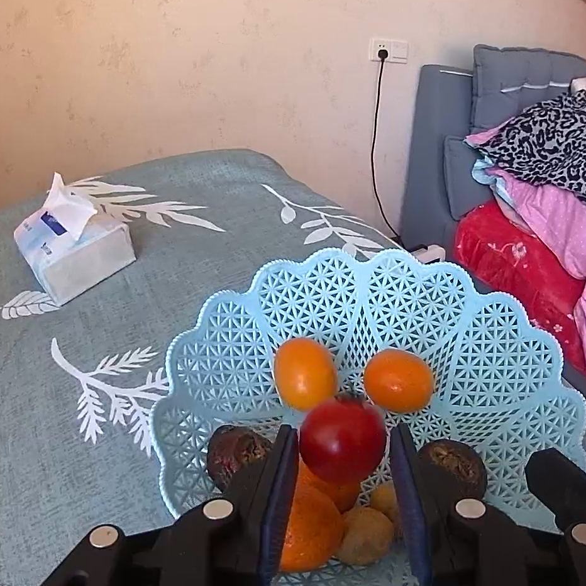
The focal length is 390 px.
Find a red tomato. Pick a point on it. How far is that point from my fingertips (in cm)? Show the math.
Where the fingertips would meet: pixel (342, 438), depth ≈ 13.1 cm
Red tomato: pixel (343, 439), depth ≈ 11.3 cm
Ahead = object depth − fingertip depth = 11.3 − 13.1 = -1.8 cm
Right of the fingertips ≈ 0.0 cm
Down from the fingertips ≈ -0.4 cm
Straight-line distance = √(ahead² + right² + down²) = √((-1.8)² + 0.0² + (-0.4)²) = 1.8 cm
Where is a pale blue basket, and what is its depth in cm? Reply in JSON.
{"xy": [524, 363], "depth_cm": 21.2}
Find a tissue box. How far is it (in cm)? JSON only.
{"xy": [75, 248], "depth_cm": 26.0}
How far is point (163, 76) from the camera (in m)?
0.802
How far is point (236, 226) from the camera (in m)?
0.377
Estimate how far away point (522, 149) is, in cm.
118.0
